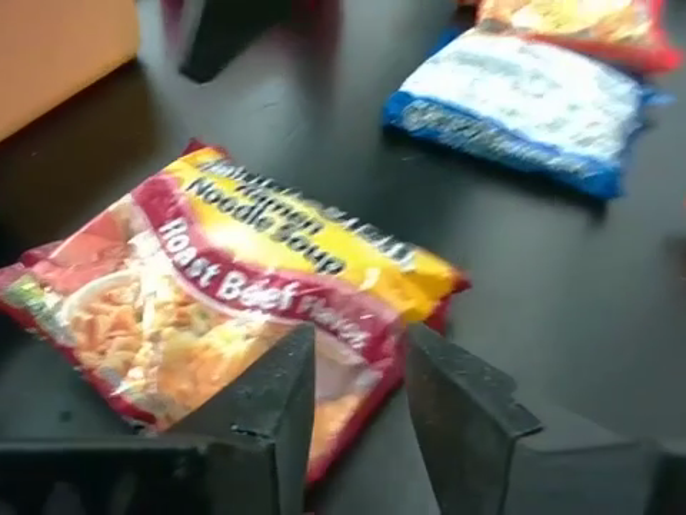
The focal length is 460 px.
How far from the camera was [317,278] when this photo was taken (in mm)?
148

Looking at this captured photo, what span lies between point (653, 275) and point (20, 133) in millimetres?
359

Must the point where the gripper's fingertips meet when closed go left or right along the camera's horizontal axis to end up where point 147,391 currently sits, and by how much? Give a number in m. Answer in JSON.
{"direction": "left", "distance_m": 0.063}

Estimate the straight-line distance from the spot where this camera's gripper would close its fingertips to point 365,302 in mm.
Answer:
39

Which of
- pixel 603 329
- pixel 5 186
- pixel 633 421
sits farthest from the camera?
pixel 5 186

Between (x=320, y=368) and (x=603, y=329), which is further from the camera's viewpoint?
(x=603, y=329)

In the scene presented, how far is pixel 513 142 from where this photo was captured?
25.0 centimetres

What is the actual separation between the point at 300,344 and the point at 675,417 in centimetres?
15.1

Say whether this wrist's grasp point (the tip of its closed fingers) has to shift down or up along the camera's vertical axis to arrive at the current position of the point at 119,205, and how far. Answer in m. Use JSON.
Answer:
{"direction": "up", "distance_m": 0.040}

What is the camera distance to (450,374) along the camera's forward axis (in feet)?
0.258

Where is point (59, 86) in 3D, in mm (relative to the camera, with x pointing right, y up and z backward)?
(-184, 111, -289)

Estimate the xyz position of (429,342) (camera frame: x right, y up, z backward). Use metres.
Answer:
(0.017, -0.017, -0.094)

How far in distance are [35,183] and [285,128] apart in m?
0.146

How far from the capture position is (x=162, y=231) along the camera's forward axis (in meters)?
0.161

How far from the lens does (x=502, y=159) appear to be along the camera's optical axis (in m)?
0.255

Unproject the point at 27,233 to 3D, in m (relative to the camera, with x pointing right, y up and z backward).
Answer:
(-0.157, 0.012, -0.221)

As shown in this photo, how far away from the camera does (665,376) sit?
177mm

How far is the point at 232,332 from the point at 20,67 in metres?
0.236

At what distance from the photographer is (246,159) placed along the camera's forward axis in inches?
10.42

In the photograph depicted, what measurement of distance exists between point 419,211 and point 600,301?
0.295ft

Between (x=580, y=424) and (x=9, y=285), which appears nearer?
(x=580, y=424)

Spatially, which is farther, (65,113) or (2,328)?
(65,113)

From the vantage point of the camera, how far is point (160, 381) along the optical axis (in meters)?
0.136

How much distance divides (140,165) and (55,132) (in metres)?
0.074

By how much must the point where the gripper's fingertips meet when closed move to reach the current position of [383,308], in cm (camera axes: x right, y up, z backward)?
(0.9, 0.4, -4.0)

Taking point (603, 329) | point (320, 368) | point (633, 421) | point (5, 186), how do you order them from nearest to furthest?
1. point (320, 368)
2. point (633, 421)
3. point (603, 329)
4. point (5, 186)

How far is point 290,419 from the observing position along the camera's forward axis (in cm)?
6.7
